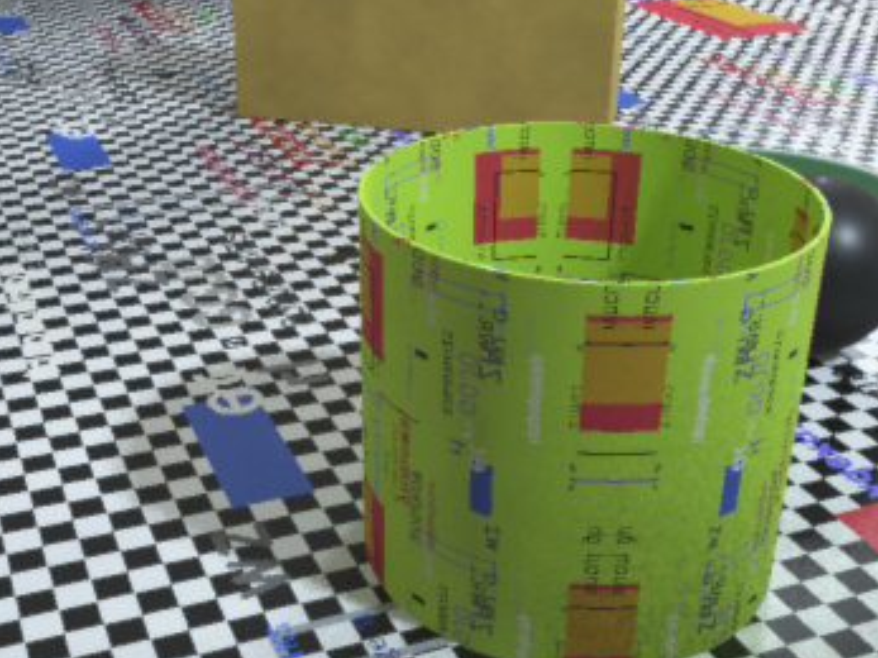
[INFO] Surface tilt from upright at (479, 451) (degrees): 1
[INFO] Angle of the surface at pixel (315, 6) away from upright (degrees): 0
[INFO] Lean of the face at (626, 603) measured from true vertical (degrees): 1
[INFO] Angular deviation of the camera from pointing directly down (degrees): 64
